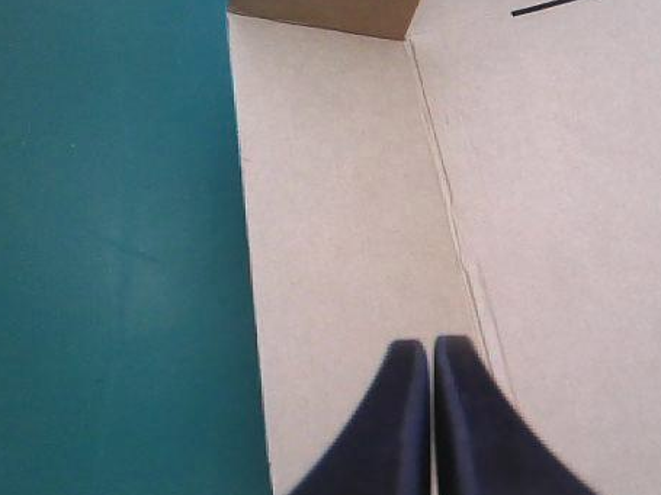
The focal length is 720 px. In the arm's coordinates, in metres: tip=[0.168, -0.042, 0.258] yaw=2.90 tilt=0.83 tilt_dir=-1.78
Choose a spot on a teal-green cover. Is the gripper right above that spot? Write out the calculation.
Teal-green cover: pixel (95, 254)
Spot straight below the gripper: (451, 493)
Error right in the picture ≈ -0.178 m
Error up in the picture ≈ 0.122 m
Picture right, in the arm's axes = (cos(yaw), sin(yaw)) = (cos(2.90), sin(2.90)) = (-0.971, 0.239)
Picture up, in the arm's axes = (-sin(yaw), cos(yaw)) = (-0.239, -0.971)
Move = error right × picture right + error up × picture up = -0.178 × (-0.971, 0.239) + 0.122 × (-0.239, -0.971) = (0.144, -0.161) m
Target = tip + move = (0.168, -0.042) + (0.144, -0.161) = (0.312, -0.203) m
Distance to move = √(0.144² + (-0.161)²) = 0.216 m
Lined up (within 0.02 m)? 0.216 ≥ 0.02, so no
